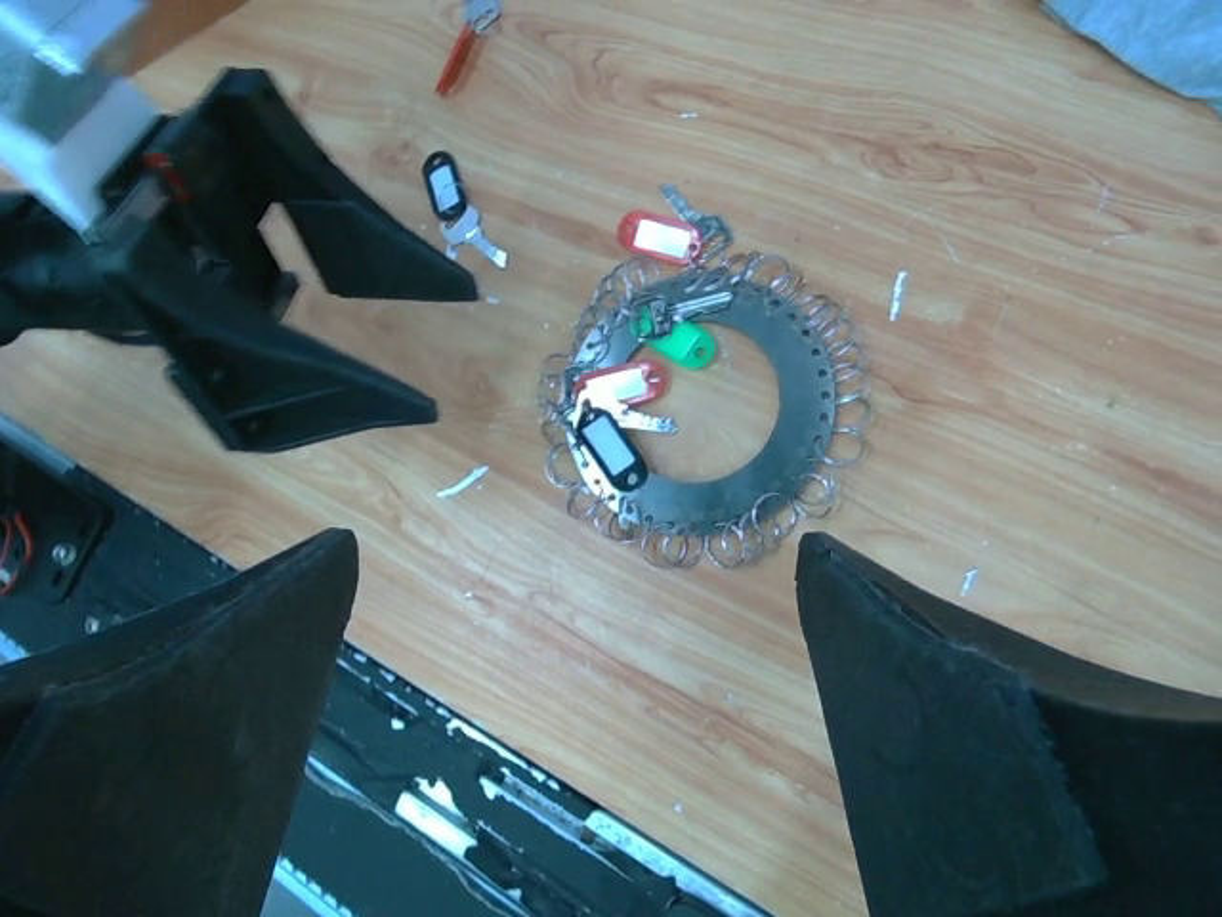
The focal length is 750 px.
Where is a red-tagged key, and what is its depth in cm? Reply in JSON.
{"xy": [659, 237], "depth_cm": 40.7}
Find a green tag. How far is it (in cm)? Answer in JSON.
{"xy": [690, 344], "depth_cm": 38.8}
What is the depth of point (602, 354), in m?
0.404
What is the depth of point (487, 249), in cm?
43.5
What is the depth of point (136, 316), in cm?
24.0
